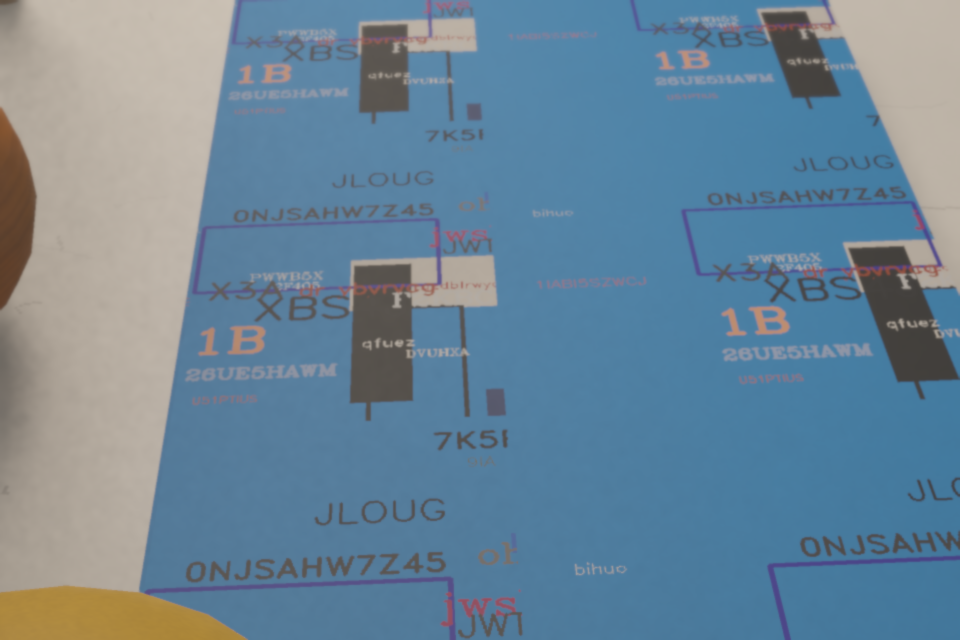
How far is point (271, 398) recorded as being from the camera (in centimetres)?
27.0

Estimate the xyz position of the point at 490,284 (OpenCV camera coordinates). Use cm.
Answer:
(0.2, -0.6, 29.3)

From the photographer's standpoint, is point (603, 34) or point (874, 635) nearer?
point (874, 635)

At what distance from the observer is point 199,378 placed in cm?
27.4

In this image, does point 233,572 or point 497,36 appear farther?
point 497,36

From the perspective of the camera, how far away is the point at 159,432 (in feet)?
0.94

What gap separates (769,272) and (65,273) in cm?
13.9

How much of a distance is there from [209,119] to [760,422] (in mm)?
162

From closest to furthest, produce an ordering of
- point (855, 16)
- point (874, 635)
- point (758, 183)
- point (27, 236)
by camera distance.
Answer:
point (874, 635), point (27, 236), point (758, 183), point (855, 16)

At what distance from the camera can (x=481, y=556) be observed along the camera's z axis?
0.792 ft

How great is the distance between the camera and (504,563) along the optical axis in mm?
240

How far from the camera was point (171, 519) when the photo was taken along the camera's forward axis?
0.814 ft

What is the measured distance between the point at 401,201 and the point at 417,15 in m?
0.07

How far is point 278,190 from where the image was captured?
1.043 feet

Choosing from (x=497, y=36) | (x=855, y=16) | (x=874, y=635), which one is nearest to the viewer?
(x=874, y=635)

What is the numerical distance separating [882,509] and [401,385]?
81 mm

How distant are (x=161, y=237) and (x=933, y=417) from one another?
0.16 meters

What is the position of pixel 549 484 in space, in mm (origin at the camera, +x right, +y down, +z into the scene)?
(11, 26, 253)

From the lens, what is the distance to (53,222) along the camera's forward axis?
1.104ft

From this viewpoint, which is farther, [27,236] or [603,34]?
[603,34]

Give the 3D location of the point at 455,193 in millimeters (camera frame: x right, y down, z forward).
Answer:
(-5, -25, 316)

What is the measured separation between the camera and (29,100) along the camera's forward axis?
375 mm
